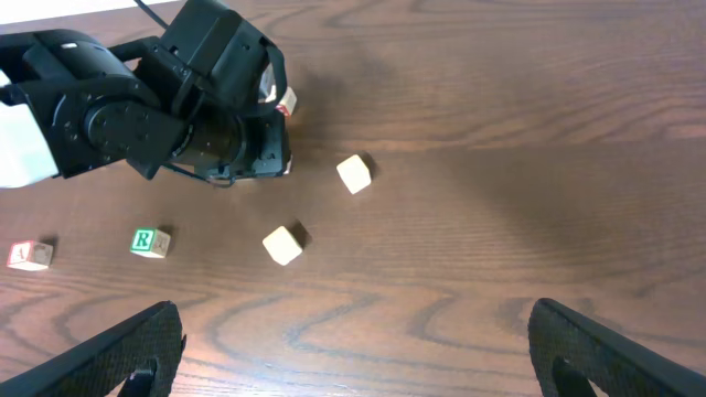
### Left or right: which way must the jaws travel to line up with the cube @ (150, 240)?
Left.

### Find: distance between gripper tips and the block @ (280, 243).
32.5 centimetres.

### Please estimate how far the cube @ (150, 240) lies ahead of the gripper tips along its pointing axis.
30.2 centimetres.

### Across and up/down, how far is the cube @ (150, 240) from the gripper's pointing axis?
Left: 24.7 centimetres and down: 16.0 centimetres.

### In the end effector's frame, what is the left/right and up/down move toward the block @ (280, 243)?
Left: 8.1 centimetres and down: 14.7 centimetres.

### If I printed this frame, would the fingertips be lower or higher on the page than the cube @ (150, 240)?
Lower.

